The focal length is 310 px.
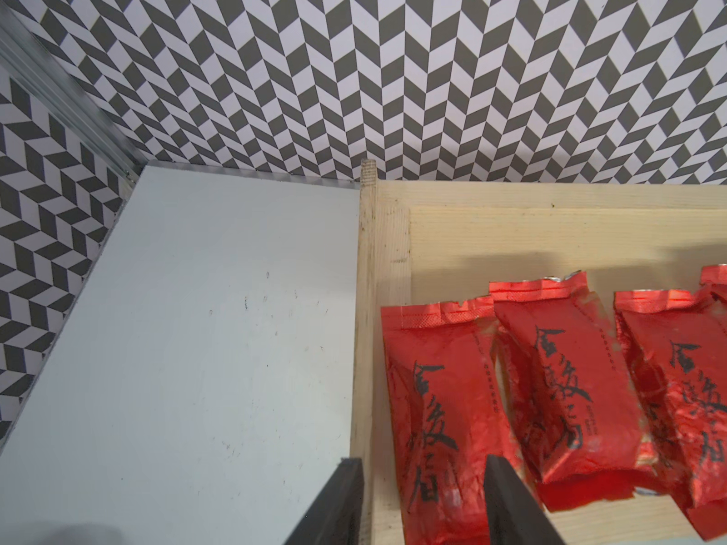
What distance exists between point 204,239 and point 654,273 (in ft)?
1.596

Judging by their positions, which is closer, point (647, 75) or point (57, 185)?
point (647, 75)

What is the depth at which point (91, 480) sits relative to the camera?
0.342 meters

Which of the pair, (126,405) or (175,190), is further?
(175,190)

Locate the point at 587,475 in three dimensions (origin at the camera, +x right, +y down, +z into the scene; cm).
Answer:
(9.0, 7.7, 10.7)

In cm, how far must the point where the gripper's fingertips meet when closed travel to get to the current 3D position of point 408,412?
3.1

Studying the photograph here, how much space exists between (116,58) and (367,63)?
28.9 centimetres

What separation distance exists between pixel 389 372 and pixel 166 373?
0.345m

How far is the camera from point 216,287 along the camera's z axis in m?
0.423

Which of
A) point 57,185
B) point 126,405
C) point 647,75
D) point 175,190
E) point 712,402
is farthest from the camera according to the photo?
point 175,190

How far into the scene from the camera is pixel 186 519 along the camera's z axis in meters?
0.315

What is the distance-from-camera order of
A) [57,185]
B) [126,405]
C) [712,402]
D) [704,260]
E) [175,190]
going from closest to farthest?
1. [712,402]
2. [704,260]
3. [126,405]
4. [57,185]
5. [175,190]

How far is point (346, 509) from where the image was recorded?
0.250 ft

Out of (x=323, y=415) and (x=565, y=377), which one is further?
(x=323, y=415)

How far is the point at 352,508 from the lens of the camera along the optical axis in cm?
8.1

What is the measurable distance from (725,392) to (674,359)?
2.1 cm

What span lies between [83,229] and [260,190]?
223 mm

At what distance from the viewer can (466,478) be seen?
9.6cm

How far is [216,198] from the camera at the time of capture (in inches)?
19.01

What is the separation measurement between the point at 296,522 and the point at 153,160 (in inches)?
20.17

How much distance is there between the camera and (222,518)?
1.021 ft

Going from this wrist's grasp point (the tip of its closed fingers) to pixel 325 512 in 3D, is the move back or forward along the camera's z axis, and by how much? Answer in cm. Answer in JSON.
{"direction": "back", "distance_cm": 2.1}

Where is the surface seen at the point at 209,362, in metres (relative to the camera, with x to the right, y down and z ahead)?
(-0.174, 0.100, 0.379)

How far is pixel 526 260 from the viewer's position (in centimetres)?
16.5

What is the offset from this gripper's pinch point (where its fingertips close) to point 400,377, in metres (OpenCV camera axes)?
(0.002, -0.014, 0.037)

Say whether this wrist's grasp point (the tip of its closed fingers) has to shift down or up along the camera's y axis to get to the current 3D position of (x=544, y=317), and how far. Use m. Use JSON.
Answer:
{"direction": "up", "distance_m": 0.037}

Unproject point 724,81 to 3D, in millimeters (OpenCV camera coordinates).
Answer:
(376, -191, 277)
